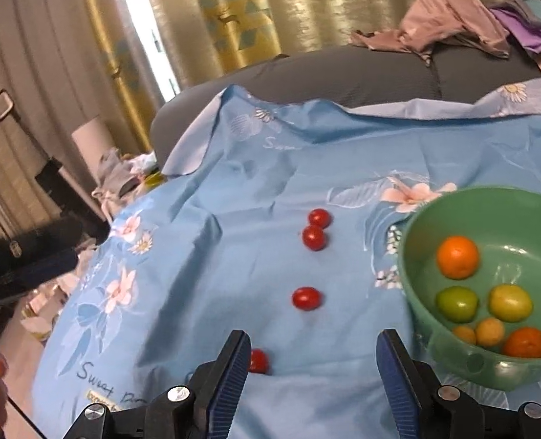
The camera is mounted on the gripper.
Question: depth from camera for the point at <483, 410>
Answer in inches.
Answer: ~2.0 inches.

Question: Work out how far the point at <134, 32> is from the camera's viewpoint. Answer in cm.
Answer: ~94.0 centimeters.

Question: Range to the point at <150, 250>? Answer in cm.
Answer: ~51.7 centimeters.

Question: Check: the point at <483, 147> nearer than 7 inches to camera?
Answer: No.

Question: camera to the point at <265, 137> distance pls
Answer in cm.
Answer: ~69.6 centimeters.

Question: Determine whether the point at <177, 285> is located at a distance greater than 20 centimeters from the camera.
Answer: Yes.

